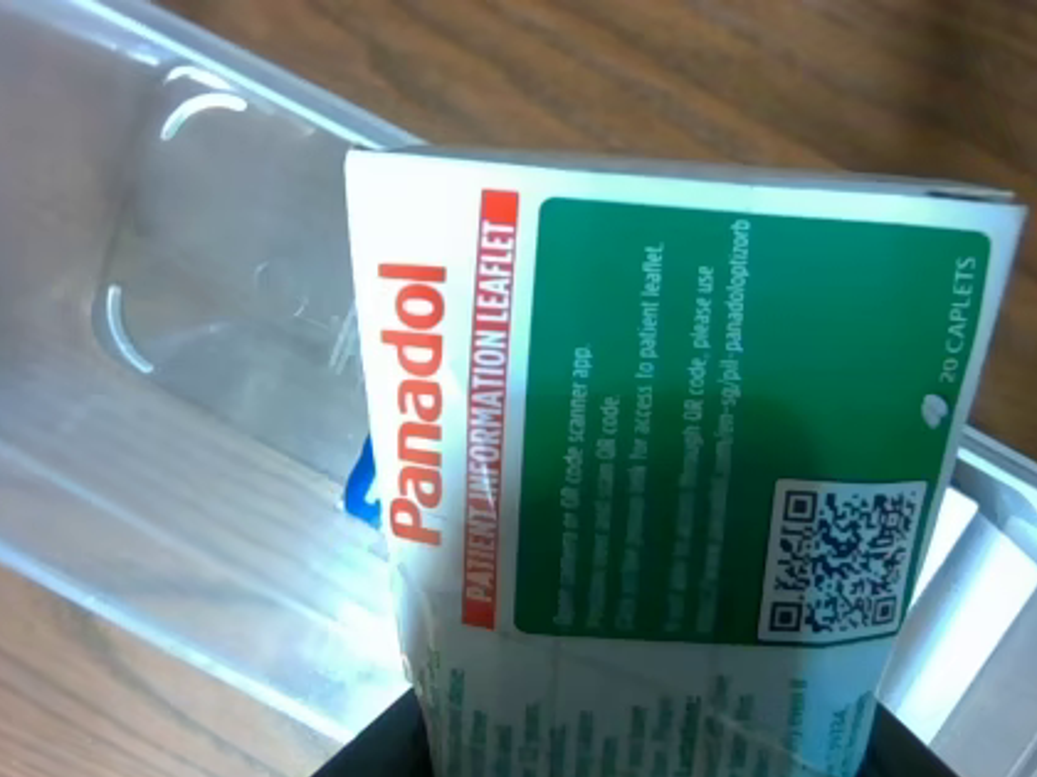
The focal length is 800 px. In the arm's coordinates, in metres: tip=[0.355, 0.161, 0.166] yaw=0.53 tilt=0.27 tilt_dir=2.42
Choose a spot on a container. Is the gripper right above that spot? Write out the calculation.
Container: at (109, 398)
Going straight down, the gripper lands at: (635, 734)
Error right in the picture ≈ -0.210 m
Error up in the picture ≈ 0.016 m
Picture right, in the arm's axes = (cos(yaw), sin(yaw)) = (cos(0.53), sin(0.53)) = (0.863, 0.506)
Picture up, in the arm's axes = (-sin(yaw), cos(yaw)) = (-0.506, 0.863)
Move = error right × picture right + error up × picture up = -0.210 × (0.863, 0.506) + 0.016 × (-0.506, 0.863) = (-0.189, -0.092) m
New position = tip + move = (0.355, 0.161) + (-0.189, -0.092) = (0.166, 0.069) m
Distance to move = √((-0.189)² + (-0.092)²) = 0.210 m
Lined up (within 0.02 m)? 0.210 ≥ 0.02, so no
